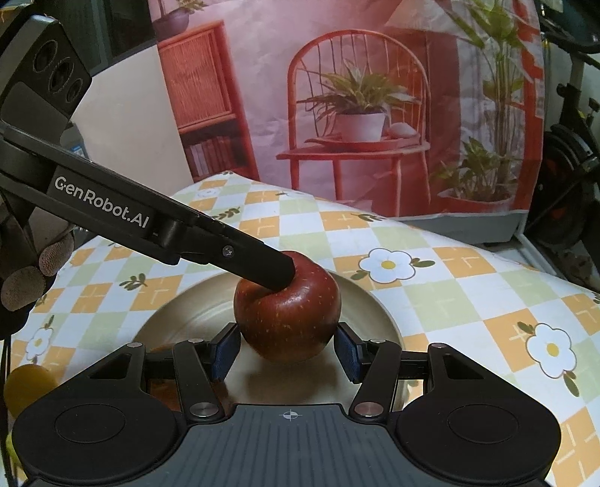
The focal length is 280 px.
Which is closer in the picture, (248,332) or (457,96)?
(248,332)

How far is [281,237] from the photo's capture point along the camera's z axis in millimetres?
330

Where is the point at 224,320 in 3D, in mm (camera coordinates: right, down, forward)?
(-52, 49, 225)

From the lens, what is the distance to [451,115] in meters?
0.643

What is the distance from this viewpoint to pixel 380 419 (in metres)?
0.052

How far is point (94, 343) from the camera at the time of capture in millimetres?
229

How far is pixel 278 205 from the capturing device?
1.340 ft

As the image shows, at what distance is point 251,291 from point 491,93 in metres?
0.947

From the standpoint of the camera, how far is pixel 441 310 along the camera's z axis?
0.202 metres

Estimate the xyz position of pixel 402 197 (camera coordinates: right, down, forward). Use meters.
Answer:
(0.363, -0.205, 0.819)

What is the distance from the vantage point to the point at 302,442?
46 mm

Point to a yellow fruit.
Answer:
(27,386)

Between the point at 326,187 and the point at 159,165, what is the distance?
749 mm

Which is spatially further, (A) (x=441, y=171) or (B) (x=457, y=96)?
(A) (x=441, y=171)

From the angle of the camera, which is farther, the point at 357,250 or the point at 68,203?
the point at 357,250

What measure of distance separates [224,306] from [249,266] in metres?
0.125

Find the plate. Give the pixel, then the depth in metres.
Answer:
(371, 304), 0.189 metres

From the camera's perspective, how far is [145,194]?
0.241ft

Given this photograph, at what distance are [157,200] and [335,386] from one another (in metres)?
0.149
